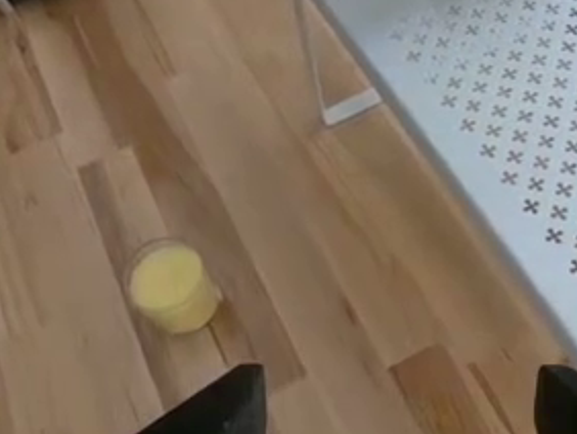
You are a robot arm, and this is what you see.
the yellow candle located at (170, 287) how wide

Close to 0.046 m.

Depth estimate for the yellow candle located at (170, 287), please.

0.398 m or so.

